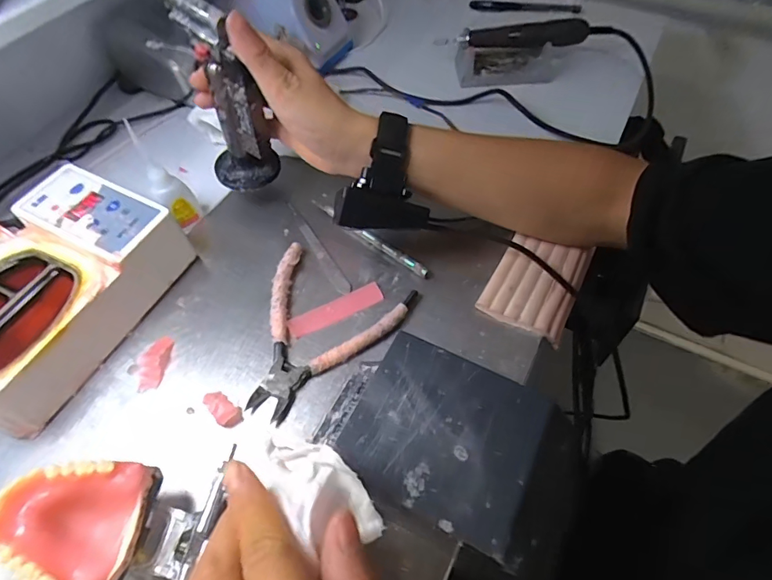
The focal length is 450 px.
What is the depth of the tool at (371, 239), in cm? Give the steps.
Opposite edges: (313, 203), (428, 276)
Real size across the line of sight ≈ 12.3 cm
Size in pixels = sqrt((428 - 313)^2 + (276 - 203)^2) = 136 px
Distance = focal length * real size / size in pixels = 450 * 12.3 / 136 = 40.7 cm
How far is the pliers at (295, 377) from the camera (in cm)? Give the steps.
Opposite edges: (245, 410), (417, 292)
Real size across the line of sight ≈ 16.2 cm
Size in pixels = sqrt((417 - 245)^2 + (410 - 292)^2) = 209 px
Distance = focal length * real size / size in pixels = 450 * 16.2 / 209 = 34.9 cm
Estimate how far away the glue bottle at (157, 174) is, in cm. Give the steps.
Opposite edges: (122, 121), (202, 211)
Real size across the line of sight ≈ 10.4 cm
Size in pixels = sqrt((202 - 122)^2 + (211 - 121)^2) = 120 px
Distance = focal length * real size / size in pixels = 450 * 10.4 / 120 = 39.0 cm
